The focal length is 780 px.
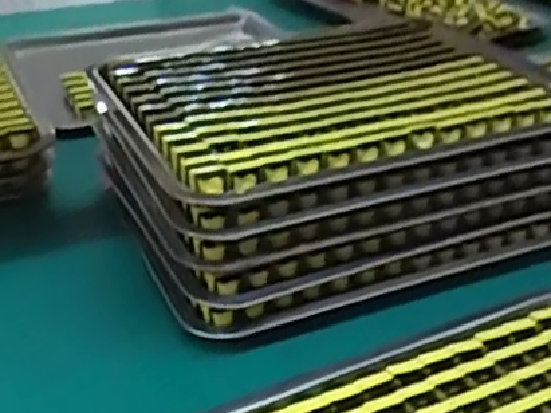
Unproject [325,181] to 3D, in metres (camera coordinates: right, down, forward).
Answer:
(0.036, -0.018, 0.569)

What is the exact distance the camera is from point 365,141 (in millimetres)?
575

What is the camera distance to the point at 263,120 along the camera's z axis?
614 mm

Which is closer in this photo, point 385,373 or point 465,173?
point 385,373

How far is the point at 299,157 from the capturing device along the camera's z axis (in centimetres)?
55.3

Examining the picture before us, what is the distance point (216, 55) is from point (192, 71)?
4.4 cm

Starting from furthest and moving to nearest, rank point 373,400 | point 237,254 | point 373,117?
1. point 373,117
2. point 237,254
3. point 373,400

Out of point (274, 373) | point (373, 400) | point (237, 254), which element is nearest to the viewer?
point (373, 400)

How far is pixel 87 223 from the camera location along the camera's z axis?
77.0cm

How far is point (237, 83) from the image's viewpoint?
67.5 centimetres

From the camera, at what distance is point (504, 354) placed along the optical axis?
1.717 feet

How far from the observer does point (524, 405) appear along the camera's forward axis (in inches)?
18.91

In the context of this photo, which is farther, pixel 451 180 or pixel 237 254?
pixel 451 180

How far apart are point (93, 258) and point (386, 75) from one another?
0.322 meters

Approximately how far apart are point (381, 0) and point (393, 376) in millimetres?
975

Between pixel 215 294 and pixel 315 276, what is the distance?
0.087 m

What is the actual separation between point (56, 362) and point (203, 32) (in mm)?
720

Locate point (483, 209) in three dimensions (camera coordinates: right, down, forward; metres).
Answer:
(0.175, 0.003, 0.654)

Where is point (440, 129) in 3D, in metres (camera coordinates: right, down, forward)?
(0.127, -0.059, 0.600)

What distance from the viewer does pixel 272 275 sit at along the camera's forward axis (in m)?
0.581

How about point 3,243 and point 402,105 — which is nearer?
point 402,105

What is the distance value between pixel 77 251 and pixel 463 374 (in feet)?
1.307

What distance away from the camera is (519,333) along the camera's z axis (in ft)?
1.801
